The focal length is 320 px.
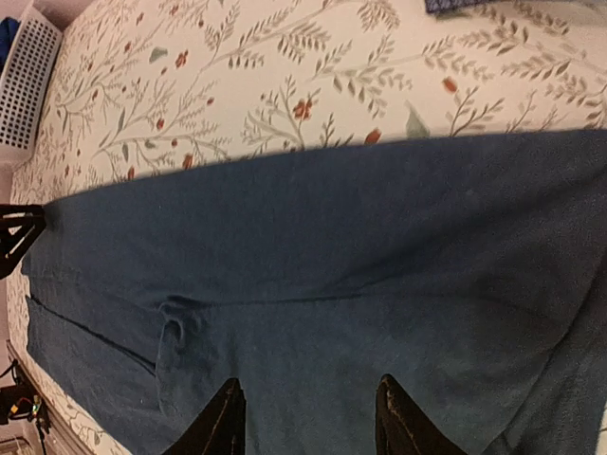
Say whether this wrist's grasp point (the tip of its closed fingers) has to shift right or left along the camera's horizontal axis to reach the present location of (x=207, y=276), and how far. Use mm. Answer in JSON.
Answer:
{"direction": "left", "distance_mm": 66}

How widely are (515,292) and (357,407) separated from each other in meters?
0.101

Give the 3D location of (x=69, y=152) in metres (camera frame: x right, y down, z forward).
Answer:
(-0.309, -0.097, 0.340)

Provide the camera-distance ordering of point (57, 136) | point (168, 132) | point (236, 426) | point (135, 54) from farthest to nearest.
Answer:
1. point (57, 136)
2. point (135, 54)
3. point (168, 132)
4. point (236, 426)

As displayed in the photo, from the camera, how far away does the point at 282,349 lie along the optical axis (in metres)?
0.178

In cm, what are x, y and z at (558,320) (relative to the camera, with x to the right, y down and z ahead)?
(11.7, 4.4, 11.4)

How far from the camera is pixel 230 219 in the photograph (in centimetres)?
20.1

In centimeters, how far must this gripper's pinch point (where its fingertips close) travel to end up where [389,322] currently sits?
7.3

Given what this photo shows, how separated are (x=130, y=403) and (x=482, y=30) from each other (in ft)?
1.295

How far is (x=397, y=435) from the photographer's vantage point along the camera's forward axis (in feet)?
0.218

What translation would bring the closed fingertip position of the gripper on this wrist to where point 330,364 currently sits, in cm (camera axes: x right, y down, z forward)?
(1.2, 2.3, 7.2)

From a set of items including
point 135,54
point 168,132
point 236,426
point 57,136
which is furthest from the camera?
point 57,136

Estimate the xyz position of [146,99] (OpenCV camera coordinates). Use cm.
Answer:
(-14.9, -11.9, 26.4)

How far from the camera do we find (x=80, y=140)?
0.325 m

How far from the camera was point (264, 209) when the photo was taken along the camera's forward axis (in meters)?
0.191

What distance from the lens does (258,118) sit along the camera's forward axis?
0.201 metres

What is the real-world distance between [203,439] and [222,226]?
0.508 ft

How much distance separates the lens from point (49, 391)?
1.169 feet

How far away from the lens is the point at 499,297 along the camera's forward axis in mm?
130

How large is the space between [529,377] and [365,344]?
0.285 ft

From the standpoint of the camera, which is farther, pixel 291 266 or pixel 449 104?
pixel 291 266

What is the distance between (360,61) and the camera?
0.173 metres

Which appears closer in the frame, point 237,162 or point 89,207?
point 237,162

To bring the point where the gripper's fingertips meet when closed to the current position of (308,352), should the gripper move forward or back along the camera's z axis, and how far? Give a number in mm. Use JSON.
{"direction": "forward", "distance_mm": 78}

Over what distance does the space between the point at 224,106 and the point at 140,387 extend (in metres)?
0.243

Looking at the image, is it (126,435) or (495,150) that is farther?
(126,435)

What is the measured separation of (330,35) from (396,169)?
0.102 metres
